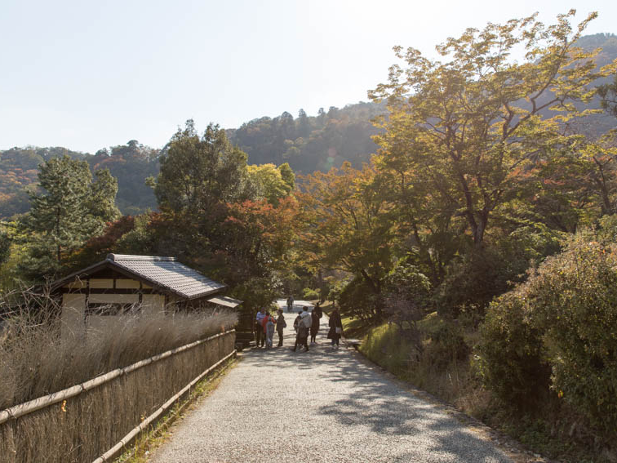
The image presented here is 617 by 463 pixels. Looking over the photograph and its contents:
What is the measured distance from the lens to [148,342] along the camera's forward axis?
261 inches

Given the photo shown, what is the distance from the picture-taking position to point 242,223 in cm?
2365

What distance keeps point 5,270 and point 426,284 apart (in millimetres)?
34458

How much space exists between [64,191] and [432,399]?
3320 cm

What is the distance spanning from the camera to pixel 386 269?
22173mm

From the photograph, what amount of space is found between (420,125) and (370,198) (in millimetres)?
4322

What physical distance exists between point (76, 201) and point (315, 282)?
93.8ft

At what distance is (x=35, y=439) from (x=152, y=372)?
2977 millimetres

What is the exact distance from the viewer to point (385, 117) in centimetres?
1735

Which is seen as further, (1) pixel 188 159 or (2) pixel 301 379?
(1) pixel 188 159

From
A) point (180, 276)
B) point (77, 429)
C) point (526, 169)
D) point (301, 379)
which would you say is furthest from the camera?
point (526, 169)

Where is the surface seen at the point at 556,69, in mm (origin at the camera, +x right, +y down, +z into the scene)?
(7659, -4997, 13706)

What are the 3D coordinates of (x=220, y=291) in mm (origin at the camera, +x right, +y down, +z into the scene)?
(-3712, 2521, 18811)

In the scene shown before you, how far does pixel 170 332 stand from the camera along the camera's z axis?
7.76 m

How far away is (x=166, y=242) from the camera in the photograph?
25734 millimetres

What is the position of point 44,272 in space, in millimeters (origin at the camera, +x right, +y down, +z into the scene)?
(-17739, 2742, 29909)

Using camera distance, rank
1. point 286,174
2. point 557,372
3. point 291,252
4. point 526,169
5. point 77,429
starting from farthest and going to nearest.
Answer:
1. point 286,174
2. point 291,252
3. point 526,169
4. point 557,372
5. point 77,429

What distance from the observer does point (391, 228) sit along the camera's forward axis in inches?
743

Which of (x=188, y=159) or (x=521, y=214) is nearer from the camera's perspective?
(x=521, y=214)

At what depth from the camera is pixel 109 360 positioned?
5317 mm

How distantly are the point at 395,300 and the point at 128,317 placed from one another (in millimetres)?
8421

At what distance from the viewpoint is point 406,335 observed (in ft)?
41.1

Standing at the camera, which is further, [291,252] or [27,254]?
[27,254]
